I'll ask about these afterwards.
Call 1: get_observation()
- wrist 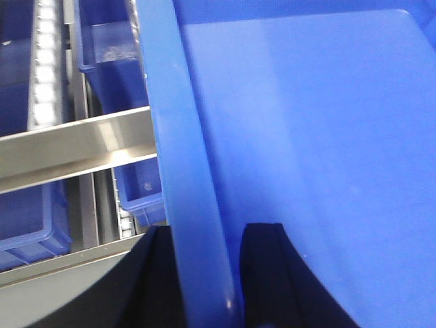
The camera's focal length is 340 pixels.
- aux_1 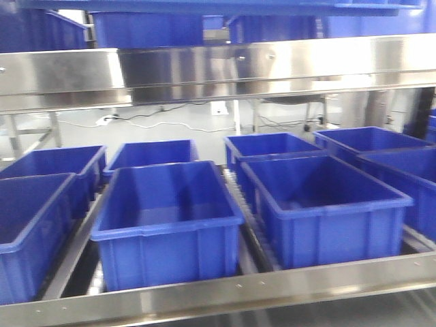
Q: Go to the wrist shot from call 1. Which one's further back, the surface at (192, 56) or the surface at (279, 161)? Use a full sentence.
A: Between the surface at (279, 161) and the surface at (192, 56), the one that lies farther from the camera is the surface at (192, 56).
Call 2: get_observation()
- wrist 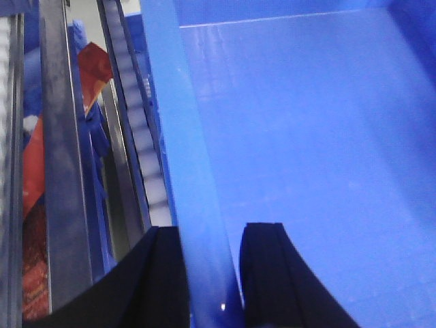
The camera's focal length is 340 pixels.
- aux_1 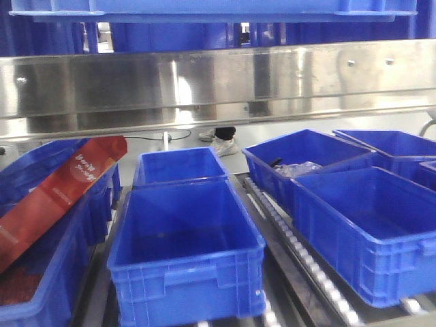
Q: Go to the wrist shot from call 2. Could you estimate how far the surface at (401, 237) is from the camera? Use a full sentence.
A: The surface at (401, 237) sits 282 millimeters from the camera.
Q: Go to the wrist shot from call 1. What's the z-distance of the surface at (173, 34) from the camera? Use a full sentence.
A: From the lens, the surface at (173, 34) is about 151 millimeters away.
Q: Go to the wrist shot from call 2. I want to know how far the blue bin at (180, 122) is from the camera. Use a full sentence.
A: The image puts the blue bin at (180, 122) at a depth of 138 millimeters.
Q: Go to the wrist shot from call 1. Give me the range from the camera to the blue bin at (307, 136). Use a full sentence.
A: Looking through the camera, the blue bin at (307, 136) is about 288 millimeters away.
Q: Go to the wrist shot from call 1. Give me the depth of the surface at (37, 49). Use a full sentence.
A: In camera coordinates, the surface at (37, 49) has a depth of 472 millimeters.
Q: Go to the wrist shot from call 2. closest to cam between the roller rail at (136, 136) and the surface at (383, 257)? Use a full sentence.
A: When the roller rail at (136, 136) and the surface at (383, 257) are compared by distance to the camera, the closer is the surface at (383, 257).
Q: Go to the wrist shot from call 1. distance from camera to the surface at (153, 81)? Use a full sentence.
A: The camera sees the surface at (153, 81) at a depth of 138 millimeters.
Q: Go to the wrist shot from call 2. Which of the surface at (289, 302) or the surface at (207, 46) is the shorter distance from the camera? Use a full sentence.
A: Between the surface at (289, 302) and the surface at (207, 46), the one more in the foreground is the surface at (289, 302).
